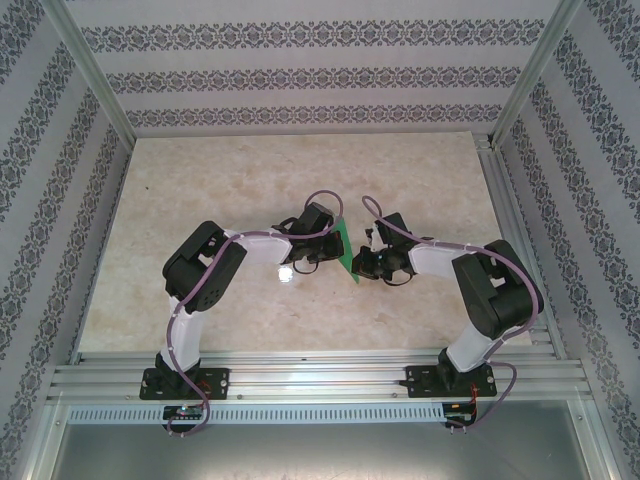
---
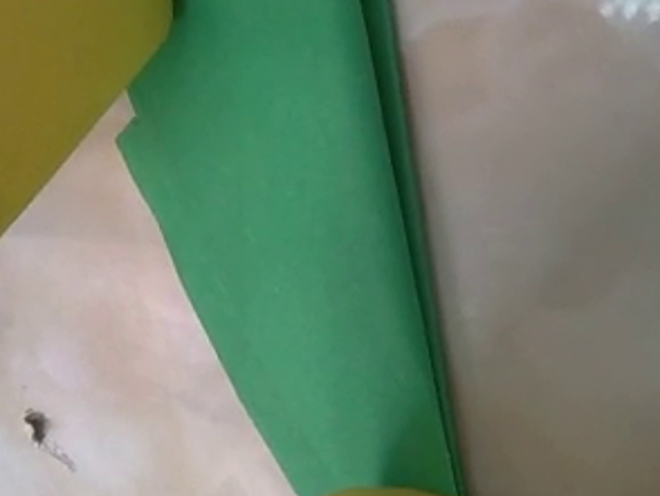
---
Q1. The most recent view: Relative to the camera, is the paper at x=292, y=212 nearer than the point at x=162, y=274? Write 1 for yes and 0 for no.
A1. 1

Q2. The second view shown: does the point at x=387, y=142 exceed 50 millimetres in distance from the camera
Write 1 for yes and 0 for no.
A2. 1

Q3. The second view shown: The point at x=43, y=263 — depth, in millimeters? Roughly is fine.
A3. It's roughly 126 millimetres from the lens.

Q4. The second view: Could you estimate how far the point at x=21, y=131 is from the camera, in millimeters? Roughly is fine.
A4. The depth is 68 millimetres.

